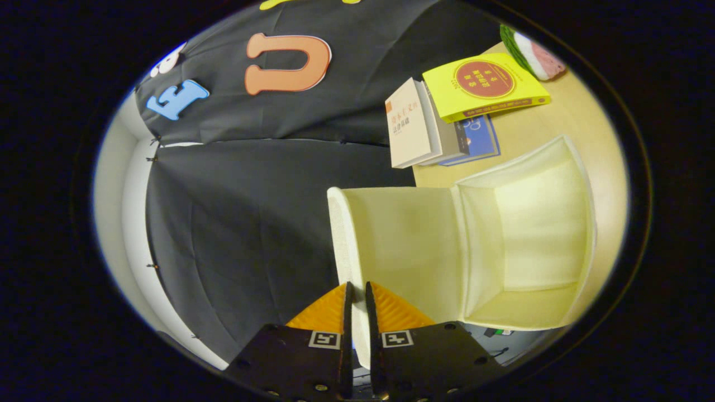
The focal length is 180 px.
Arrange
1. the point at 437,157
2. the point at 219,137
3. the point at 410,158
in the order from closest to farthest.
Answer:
the point at 437,157 < the point at 410,158 < the point at 219,137

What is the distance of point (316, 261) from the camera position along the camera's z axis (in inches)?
33.36

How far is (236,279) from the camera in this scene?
676 millimetres

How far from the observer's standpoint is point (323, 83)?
0.49 meters

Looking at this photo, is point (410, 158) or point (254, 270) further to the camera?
point (254, 270)

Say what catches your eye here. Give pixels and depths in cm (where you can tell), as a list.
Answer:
- storage box (530,235)
- books (447,118): 31.5 cm
- wooden table (564,118)

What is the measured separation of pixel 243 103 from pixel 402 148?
2.282 ft

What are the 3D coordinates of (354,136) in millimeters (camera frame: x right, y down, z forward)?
(-40, -396, 855)

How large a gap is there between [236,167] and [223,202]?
22.3 cm

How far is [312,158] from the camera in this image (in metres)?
0.86

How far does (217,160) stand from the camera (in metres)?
0.71

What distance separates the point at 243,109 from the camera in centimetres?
54.6

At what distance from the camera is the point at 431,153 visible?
0.37 metres

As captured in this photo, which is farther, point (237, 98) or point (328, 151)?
point (328, 151)

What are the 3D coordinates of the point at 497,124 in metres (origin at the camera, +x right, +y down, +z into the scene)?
(0.310, -0.213, 0.283)

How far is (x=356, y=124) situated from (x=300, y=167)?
36.6 cm

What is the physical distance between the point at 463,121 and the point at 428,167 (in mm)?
214

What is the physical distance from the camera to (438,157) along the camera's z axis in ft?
1.25
